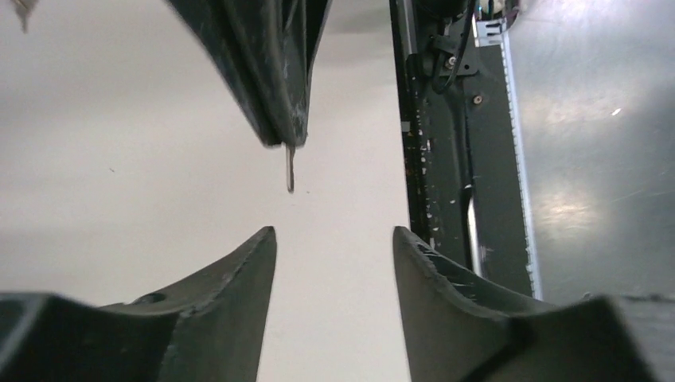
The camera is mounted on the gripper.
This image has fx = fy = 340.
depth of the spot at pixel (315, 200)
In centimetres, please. Approximately 39.9 centimetres.
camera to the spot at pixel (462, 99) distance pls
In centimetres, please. Approximately 42.0 centimetres.
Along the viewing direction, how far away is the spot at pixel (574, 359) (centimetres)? Approximately 4.1 centimetres.
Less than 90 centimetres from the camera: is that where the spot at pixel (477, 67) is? Yep.
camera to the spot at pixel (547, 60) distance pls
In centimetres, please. Approximately 43.5 centimetres.
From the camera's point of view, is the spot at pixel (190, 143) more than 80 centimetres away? Nope.
